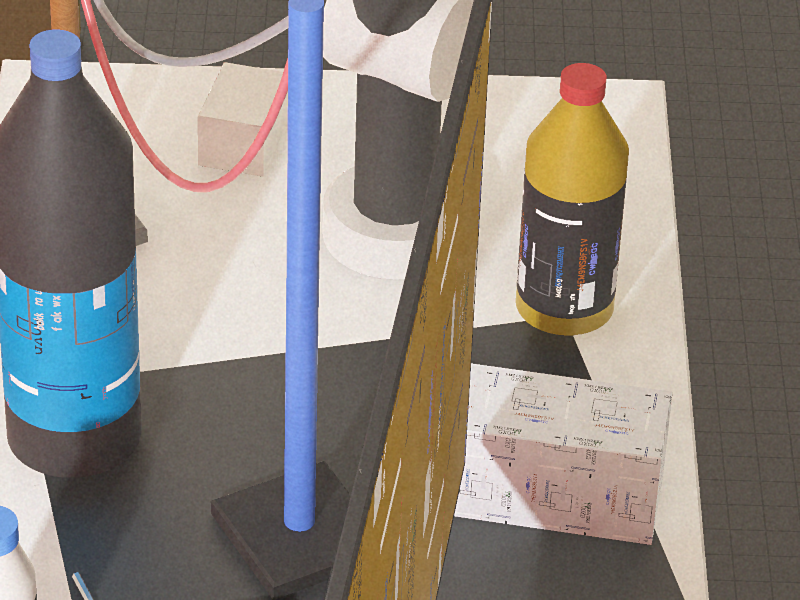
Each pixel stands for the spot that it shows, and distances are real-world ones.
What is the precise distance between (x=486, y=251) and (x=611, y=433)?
289 mm

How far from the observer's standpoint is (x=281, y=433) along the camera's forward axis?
207.5 centimetres

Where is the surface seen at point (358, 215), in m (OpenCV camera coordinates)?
(-0.029, -0.059, 2.197)

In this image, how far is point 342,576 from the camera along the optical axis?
1.351 m

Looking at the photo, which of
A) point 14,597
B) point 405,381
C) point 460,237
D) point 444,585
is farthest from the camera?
point 444,585

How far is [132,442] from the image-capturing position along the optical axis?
2051mm

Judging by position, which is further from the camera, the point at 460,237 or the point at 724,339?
the point at 724,339

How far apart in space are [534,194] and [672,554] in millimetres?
265

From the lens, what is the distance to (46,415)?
2004 mm

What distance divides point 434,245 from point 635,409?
474mm

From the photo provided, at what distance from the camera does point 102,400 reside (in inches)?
78.83

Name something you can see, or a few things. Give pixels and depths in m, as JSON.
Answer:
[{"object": "bottle", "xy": [67, 271], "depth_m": 1.926}]

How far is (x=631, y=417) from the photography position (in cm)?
198.4

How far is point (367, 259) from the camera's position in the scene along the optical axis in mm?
2187

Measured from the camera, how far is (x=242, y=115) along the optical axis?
7.428 feet

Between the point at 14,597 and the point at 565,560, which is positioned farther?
the point at 565,560

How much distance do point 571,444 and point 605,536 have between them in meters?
0.078

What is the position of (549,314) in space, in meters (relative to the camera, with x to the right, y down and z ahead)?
(0.102, 0.010, 2.150)
